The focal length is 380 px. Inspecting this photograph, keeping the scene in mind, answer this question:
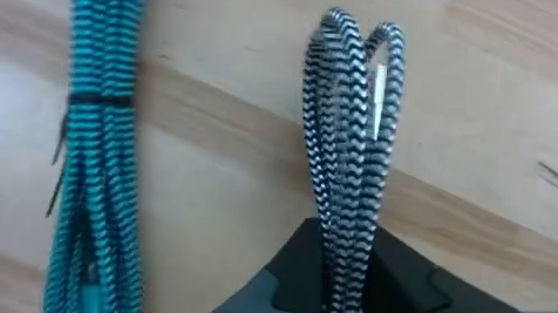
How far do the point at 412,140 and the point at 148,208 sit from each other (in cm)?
8.6

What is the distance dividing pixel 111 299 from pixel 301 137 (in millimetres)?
74

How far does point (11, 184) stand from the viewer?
0.433 feet

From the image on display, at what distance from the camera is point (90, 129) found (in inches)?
4.50

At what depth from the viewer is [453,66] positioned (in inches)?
4.49

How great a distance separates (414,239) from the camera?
0.377 feet

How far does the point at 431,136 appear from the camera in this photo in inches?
4.51

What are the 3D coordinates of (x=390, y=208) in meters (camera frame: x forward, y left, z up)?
(0.116, -0.035, -0.016)

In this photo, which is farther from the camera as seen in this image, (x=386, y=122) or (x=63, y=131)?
(x=63, y=131)

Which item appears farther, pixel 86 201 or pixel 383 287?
pixel 86 201

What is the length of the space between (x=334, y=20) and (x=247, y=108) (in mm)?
46

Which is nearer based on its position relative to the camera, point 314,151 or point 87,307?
point 314,151

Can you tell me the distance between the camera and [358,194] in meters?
0.08

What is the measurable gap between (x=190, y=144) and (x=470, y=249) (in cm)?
9.4

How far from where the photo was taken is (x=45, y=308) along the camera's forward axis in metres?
0.12

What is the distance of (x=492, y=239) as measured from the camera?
111mm

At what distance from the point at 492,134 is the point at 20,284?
0.16m

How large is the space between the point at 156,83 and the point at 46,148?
0.04 m

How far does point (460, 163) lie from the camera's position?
113 millimetres

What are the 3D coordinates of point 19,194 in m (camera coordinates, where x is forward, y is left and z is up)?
(0.131, 0.085, -0.013)

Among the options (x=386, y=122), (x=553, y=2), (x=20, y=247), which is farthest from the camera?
(x=20, y=247)

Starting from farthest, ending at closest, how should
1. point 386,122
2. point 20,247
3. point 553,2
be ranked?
point 20,247 → point 553,2 → point 386,122

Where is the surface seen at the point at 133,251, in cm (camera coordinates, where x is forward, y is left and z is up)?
(11.7, 4.3, -2.9)
